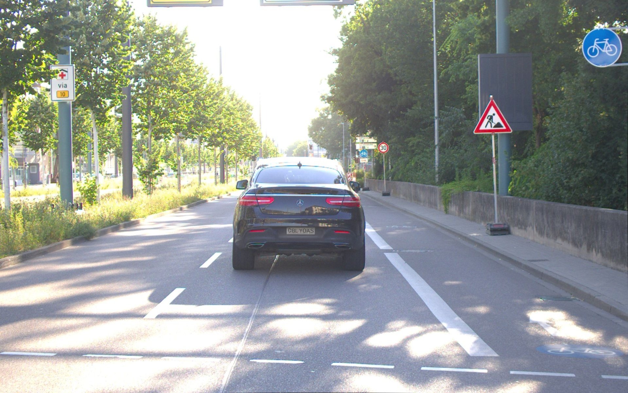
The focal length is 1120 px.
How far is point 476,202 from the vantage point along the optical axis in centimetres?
3097

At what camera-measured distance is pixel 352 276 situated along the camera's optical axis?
1663 centimetres

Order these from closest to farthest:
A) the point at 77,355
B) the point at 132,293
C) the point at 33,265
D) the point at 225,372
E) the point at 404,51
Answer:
the point at 225,372, the point at 77,355, the point at 132,293, the point at 33,265, the point at 404,51

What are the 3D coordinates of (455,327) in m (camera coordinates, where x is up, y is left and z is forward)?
(-1.37, -1.47, 11.48)

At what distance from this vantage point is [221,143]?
240ft

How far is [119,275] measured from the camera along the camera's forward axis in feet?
54.6

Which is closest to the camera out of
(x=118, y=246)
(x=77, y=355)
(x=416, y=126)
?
(x=77, y=355)

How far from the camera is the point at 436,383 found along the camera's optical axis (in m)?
8.44

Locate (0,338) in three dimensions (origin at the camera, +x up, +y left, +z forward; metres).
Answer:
(-1.34, 2.89, 10.39)

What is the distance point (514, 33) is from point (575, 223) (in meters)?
10.2

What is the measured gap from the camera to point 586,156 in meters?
22.3

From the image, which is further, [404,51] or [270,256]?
[404,51]

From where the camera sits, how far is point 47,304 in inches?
515

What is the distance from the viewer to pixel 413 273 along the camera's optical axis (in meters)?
17.2

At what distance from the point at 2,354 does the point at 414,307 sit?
5.28 meters

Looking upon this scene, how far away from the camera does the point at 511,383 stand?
851 centimetres

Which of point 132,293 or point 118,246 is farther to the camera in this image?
point 118,246

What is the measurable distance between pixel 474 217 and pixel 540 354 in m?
21.9

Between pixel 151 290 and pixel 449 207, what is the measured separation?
78.3 ft

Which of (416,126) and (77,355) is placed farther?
(416,126)

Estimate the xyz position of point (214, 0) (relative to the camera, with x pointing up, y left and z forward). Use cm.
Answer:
(470, 240, 2768)

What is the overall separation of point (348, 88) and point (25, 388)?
223 ft

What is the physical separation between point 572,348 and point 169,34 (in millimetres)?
33956
